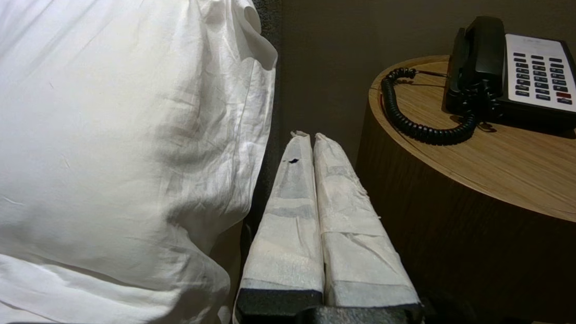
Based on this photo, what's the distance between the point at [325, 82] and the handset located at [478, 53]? 36.1 cm
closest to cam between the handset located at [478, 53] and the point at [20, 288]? the point at [20, 288]
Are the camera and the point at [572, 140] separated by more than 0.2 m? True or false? true
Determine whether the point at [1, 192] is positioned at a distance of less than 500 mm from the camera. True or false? true
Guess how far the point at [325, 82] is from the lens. 76.0 cm
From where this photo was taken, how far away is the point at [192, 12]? 37.8 cm
